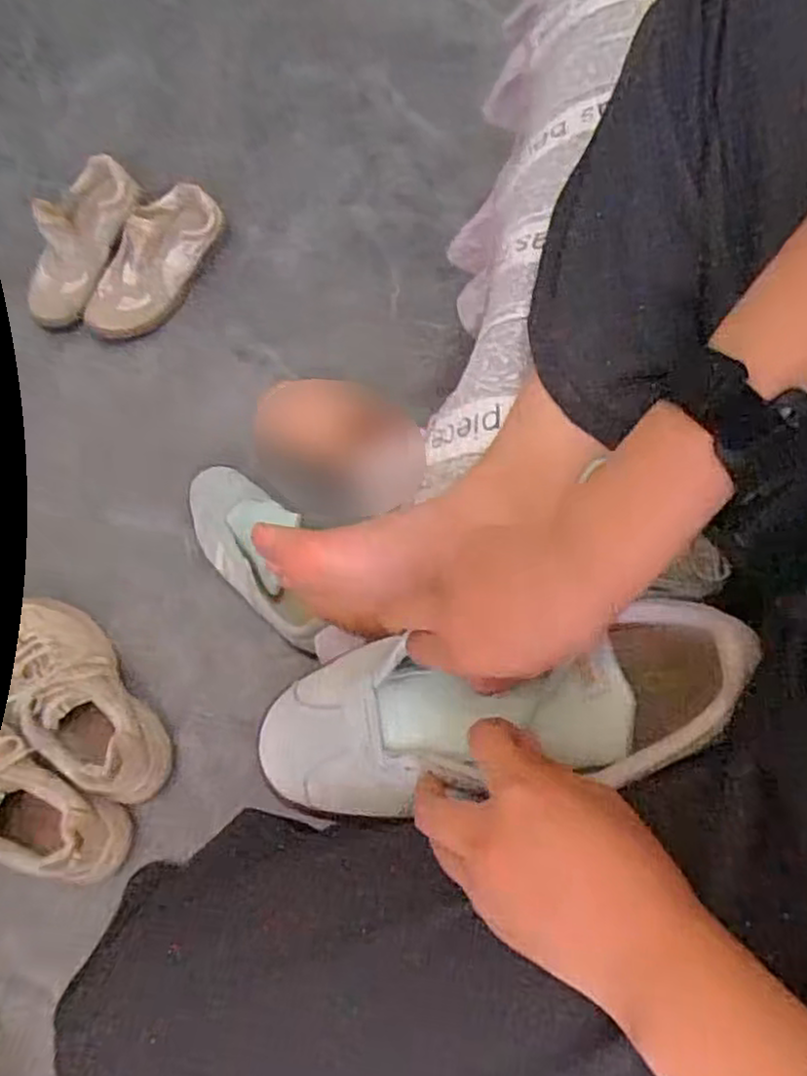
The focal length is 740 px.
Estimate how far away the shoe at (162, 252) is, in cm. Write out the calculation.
Opposite edges: (197, 184), (107, 340)
Physical size parallel to the image plane ≈ 23.2 cm
Size in the image = √((197 - 107)² + (340 - 184)²) = 180 px
Distance from the camera = focal length × physical size / size in the image = 740 × 23.2 / 180 = 95.4 cm
